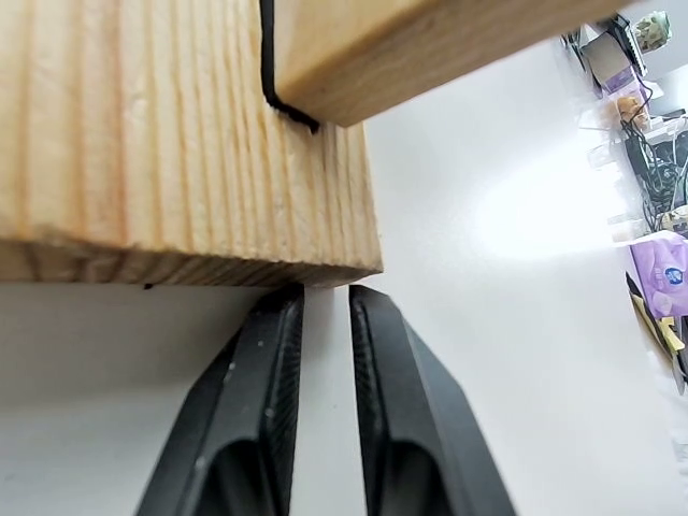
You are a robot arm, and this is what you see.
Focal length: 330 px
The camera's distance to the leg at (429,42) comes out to 0.056 meters.
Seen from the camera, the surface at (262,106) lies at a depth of 0.074 meters.
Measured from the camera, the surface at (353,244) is 0.086 meters away.
